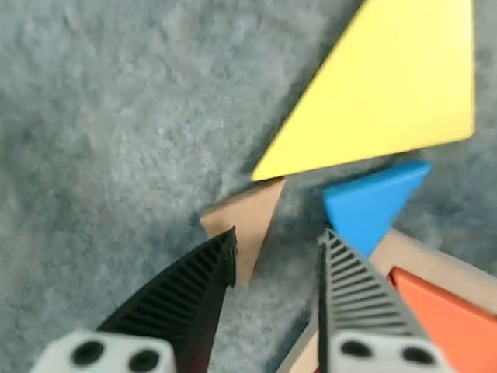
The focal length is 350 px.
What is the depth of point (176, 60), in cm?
11.7
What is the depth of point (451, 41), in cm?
10.0
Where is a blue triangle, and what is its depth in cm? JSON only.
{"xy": [363, 206], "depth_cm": 11.7}
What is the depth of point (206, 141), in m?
0.126
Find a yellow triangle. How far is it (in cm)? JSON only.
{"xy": [390, 91], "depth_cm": 10.6}
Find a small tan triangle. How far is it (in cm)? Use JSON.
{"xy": [247, 211], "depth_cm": 12.7}
